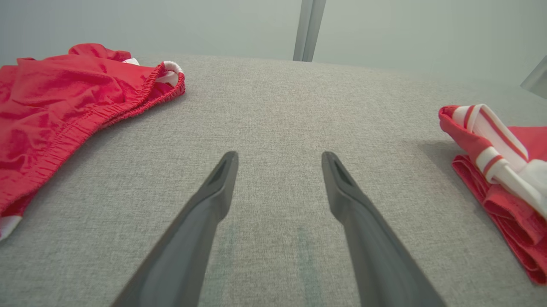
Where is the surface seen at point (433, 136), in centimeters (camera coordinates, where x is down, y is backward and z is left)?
(-1.2, -22.9, -18.0)

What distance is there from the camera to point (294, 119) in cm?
22.4

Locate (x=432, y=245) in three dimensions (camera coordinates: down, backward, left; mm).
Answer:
(70, -143, -112)

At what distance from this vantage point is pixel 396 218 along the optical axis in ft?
0.506

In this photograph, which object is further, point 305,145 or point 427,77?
point 427,77

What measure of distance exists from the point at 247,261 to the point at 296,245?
3.2 centimetres

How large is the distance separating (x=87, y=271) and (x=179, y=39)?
25.57 inches

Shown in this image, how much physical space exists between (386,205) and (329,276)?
0.240 feet

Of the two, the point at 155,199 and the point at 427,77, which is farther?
the point at 427,77

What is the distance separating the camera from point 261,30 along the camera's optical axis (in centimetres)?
61.3

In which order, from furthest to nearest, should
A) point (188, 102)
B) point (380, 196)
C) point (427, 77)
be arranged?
point (427, 77), point (188, 102), point (380, 196)

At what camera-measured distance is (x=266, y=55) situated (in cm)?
66.1

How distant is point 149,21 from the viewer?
56.5 centimetres

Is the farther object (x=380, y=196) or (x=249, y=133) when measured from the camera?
(x=249, y=133)

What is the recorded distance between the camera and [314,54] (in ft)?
2.274

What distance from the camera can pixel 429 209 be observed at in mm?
162

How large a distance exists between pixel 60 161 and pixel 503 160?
0.323 m

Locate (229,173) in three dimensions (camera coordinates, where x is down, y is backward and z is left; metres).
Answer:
(0.011, -0.087, 0.018)

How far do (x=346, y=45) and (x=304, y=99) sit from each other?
1.778 ft

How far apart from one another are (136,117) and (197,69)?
0.128 meters

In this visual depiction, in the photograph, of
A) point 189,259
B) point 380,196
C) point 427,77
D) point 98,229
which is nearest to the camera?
point 189,259

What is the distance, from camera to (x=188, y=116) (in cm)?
21.1

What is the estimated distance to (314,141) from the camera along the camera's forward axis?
20.2cm
